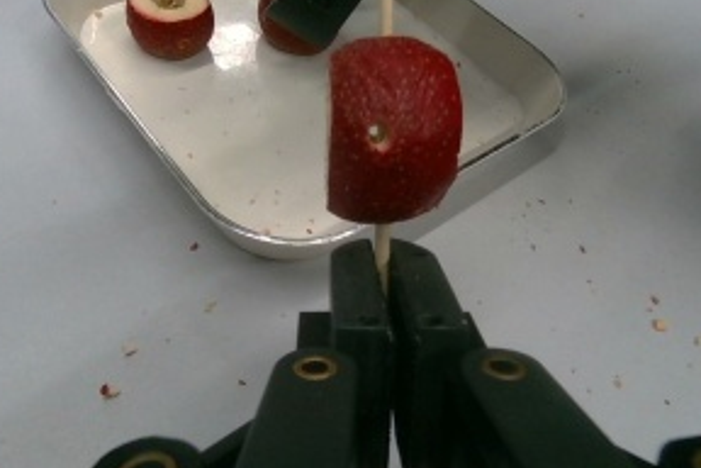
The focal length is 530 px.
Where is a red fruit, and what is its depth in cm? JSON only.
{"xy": [397, 103], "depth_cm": 7.8}
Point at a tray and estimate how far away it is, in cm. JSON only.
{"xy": [225, 108], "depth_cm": 18.1}
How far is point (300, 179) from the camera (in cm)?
16.9
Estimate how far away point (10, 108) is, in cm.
17.0
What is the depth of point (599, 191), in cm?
19.4
